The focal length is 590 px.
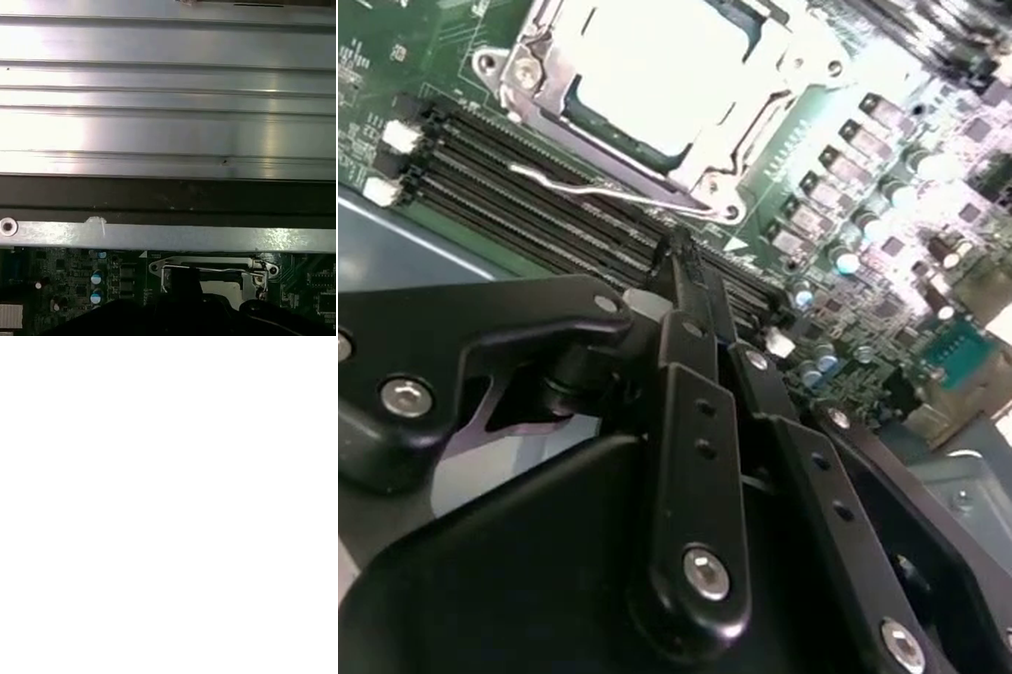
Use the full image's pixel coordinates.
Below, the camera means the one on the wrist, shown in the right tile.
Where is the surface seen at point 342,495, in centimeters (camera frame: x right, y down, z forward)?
(-4.0, 1.9, 6.9)

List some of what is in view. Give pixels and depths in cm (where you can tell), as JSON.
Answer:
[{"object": "thin wire lever", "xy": [592, 189]}, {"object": "cpu", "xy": [651, 46], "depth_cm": 17.3}]

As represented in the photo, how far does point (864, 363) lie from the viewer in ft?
0.82

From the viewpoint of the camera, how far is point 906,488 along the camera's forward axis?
11.0 cm

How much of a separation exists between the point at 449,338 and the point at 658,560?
4.5 centimetres

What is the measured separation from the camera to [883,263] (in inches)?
8.81

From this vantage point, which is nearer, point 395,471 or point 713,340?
point 395,471

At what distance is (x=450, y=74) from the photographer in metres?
0.18

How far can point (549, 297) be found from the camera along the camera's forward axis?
0.350 feet

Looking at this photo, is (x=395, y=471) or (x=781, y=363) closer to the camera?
(x=395, y=471)

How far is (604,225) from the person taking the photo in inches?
8.25

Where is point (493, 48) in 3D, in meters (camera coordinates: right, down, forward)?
(-0.057, -0.090, 0.178)

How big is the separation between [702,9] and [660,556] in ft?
0.52

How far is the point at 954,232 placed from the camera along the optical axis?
0.22m

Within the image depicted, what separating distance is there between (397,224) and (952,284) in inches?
8.20

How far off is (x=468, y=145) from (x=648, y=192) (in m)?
0.06

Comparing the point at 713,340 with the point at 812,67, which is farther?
the point at 812,67

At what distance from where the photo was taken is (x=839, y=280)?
22.7 cm
